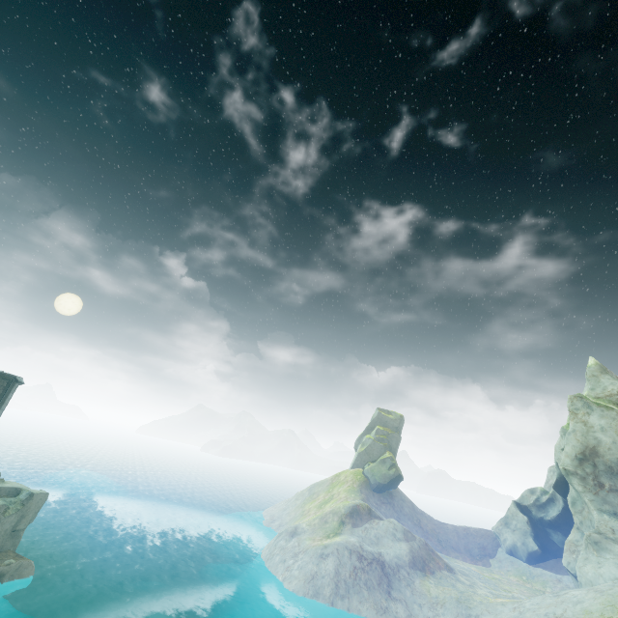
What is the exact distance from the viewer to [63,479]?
75.3 meters

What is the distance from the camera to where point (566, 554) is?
3719 centimetres

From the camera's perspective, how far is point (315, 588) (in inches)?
1287

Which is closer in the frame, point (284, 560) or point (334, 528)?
point (284, 560)

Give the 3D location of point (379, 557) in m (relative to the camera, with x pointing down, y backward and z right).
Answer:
(29.55, -36.72, 8.43)

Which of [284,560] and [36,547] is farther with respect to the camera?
[36,547]

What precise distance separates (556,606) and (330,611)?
20.5m

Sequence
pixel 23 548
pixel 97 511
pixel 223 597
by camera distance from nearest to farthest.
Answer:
1. pixel 223 597
2. pixel 23 548
3. pixel 97 511

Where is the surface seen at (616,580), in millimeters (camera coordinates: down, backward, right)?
(24769, -28156, 28024)

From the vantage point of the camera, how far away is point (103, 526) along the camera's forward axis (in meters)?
61.8

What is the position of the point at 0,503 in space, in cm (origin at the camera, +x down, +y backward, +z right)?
(1723, -2736, -2732)

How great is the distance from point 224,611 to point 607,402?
52.9 meters

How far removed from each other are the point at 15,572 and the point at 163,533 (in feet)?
136

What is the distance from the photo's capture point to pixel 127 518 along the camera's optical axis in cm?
6469

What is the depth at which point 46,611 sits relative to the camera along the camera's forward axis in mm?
37031

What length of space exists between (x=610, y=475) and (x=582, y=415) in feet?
24.0

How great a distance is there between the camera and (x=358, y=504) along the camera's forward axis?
4556 centimetres

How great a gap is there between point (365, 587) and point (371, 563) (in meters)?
2.84

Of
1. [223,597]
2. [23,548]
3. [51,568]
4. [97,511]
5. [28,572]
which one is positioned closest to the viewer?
[28,572]

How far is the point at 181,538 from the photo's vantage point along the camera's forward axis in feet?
193

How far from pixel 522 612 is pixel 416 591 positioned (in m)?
10.0

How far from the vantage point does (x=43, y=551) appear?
50469mm

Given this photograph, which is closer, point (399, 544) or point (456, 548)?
point (399, 544)
